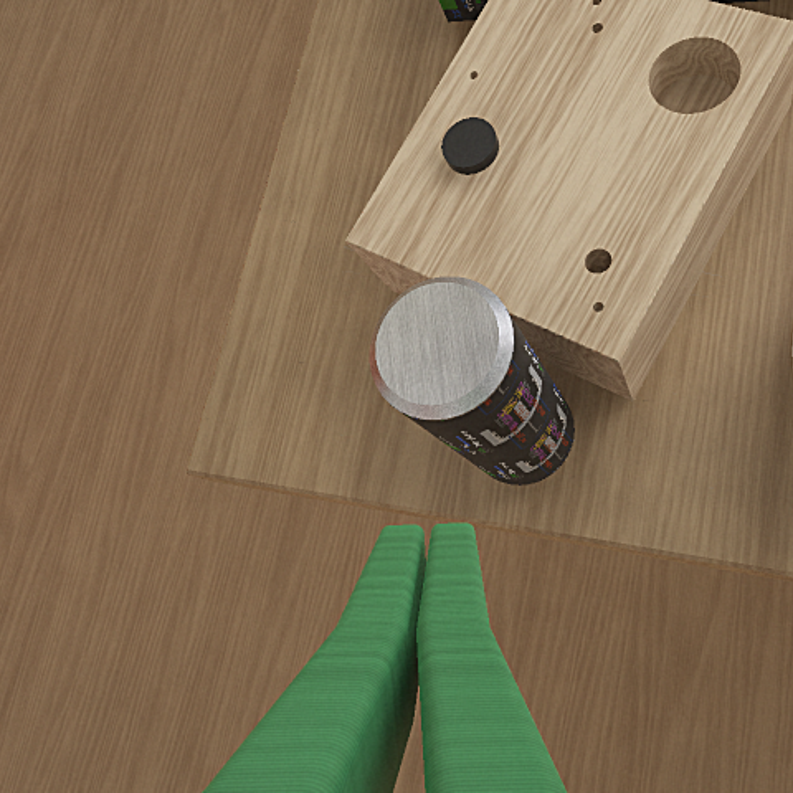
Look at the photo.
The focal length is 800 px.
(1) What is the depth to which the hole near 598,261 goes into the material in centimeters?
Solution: 2.0 cm
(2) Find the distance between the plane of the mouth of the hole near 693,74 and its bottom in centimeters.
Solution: 2.7 cm
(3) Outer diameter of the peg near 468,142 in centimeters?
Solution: 2.7 cm
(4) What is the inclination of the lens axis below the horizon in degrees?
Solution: 63 deg
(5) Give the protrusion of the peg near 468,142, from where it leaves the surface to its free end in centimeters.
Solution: 0.7 cm
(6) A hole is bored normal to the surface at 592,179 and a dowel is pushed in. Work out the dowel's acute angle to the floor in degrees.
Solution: 90 deg
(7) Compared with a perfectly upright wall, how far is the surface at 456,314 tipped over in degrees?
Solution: 90 deg
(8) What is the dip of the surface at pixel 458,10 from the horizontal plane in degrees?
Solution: 90 deg
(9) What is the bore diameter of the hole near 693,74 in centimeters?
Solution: 4.0 cm
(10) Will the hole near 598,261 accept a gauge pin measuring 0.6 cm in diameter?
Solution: Yes
